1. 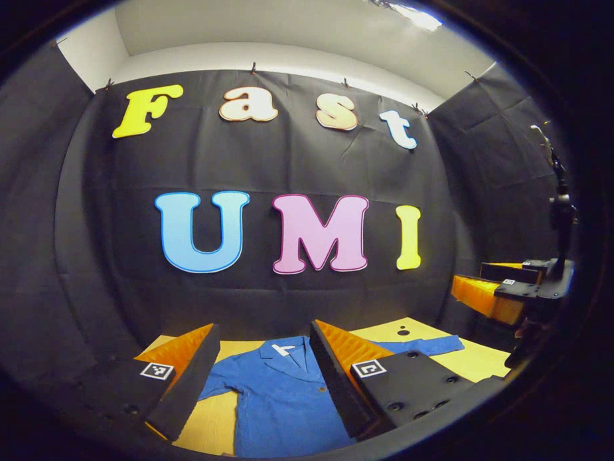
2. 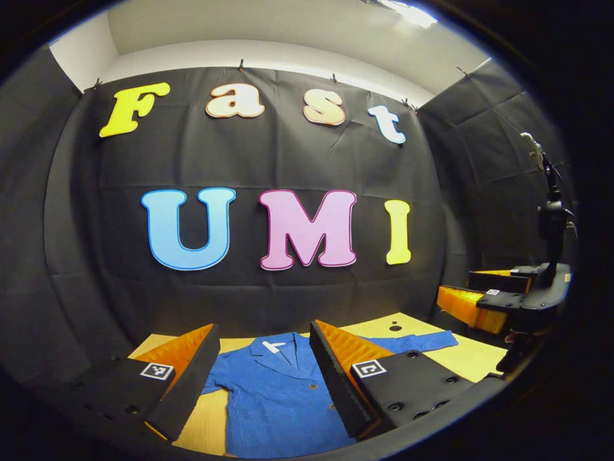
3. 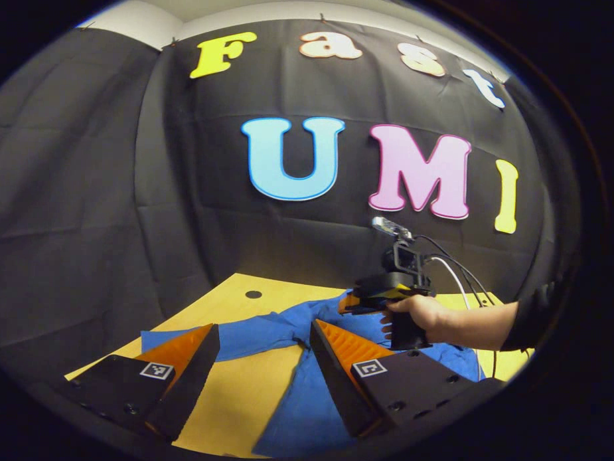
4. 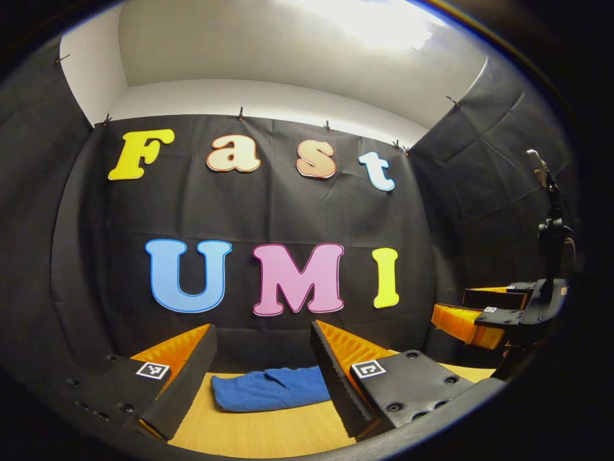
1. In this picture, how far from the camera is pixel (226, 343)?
Around 65.3 cm.
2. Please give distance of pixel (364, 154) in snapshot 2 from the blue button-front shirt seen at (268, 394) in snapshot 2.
Somewhere around 105.7 cm.
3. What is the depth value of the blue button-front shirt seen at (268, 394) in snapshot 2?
37.9 cm, roughly.
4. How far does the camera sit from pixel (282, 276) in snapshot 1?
Looks like 76.0 cm.
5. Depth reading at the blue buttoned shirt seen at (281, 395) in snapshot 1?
I'd say 38.9 cm.
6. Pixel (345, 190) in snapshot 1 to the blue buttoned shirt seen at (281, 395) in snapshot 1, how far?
About 82.2 cm, straight-line.
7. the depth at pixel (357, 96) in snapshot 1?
I'd estimate 90.5 cm.
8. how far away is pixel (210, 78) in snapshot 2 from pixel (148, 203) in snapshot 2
Estimated: 68.8 cm.
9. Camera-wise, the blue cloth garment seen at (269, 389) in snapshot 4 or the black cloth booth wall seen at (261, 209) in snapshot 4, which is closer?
That's the blue cloth garment.
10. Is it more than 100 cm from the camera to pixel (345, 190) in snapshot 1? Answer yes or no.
no
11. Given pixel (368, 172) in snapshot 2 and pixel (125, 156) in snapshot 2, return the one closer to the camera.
Pixel (125, 156) in snapshot 2 is closer to the camera.
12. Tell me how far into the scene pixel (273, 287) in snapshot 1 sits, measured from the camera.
Roughly 75.1 cm.
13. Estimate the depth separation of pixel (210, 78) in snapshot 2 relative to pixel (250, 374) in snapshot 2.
My estimate is 16.8 cm.
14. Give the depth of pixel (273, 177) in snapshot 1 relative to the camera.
Close to 74.9 cm.
